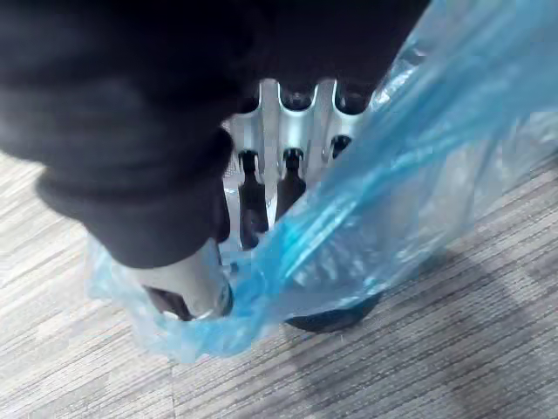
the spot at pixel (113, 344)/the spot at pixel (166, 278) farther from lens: The spot at pixel (113, 344)
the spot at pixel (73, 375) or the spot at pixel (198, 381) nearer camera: The spot at pixel (198, 381)
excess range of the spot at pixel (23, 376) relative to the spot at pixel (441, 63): 27.9 centimeters
